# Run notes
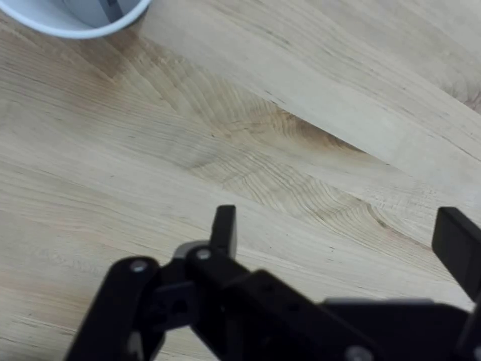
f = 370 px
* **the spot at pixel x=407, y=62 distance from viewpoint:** 32.3 cm.
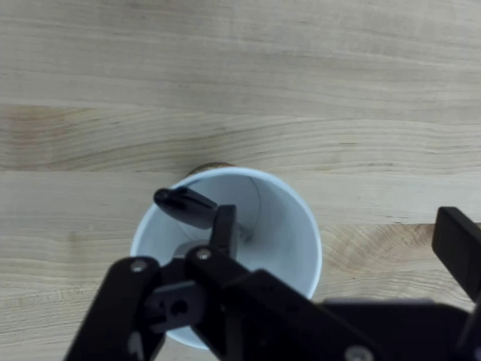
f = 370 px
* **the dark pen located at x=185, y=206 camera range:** 15.4 cm.
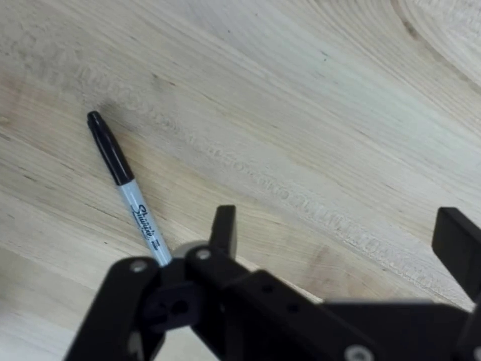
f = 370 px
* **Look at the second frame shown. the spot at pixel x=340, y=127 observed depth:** 27.3 cm.
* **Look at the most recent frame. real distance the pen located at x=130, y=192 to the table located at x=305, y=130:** 13.1 cm.
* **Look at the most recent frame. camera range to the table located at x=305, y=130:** 25.7 cm.
